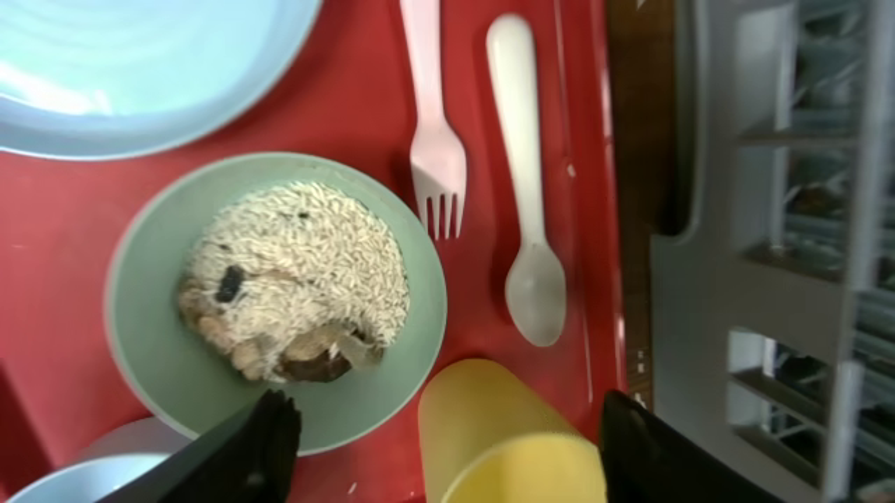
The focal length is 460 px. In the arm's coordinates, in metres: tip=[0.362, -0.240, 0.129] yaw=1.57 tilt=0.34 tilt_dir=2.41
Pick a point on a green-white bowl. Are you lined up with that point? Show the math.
Green-white bowl: pixel (185, 382)
Where the gripper would land: (388, 278)
Offset right in the image ≈ -0.082 m
Offset up in the image ≈ -0.034 m
Image right, in the arm's axes = (cos(yaw), sin(yaw)) = (cos(1.57), sin(1.57)) = (0.001, 1.000)
Image up, in the arm's axes = (-sin(yaw), cos(yaw)) = (-1.000, 0.001)
Move = offset right × image right + offset up × image up = -0.082 × (0.001, 1.000) + (-0.034) × (-1.000, 0.001) = (0.034, -0.082) m
Target = tip + move = (0.362, -0.240) + (0.034, -0.082) = (0.396, -0.322) m
Distance to move = √(0.034² + (-0.082)²) = 0.089 m
Lined up (within 0.02 m)? 0.089 ≥ 0.02, so no
